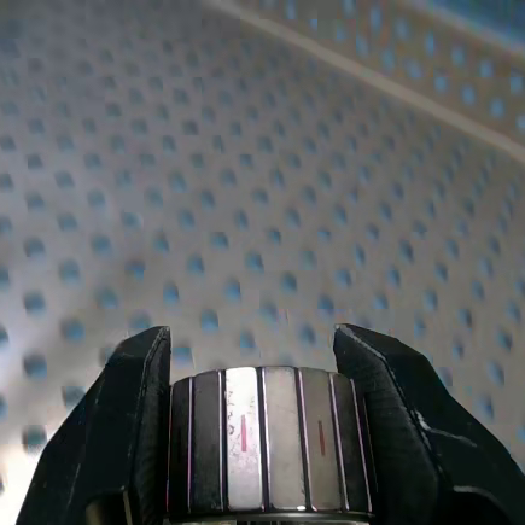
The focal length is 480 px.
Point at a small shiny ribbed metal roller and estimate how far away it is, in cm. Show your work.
Location: (269, 449)
Edge pixels: (169, 464), (372, 464)
Size in pixels = 372 − 169 = 203 px
Physical size ≈ 3.2 cm
Distance = focal length × physical size ÷ size in pixels = 480 × 3.2 ÷ 203 = 7.6 cm
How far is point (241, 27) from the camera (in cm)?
26.5
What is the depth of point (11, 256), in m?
0.156
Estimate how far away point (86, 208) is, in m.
0.173
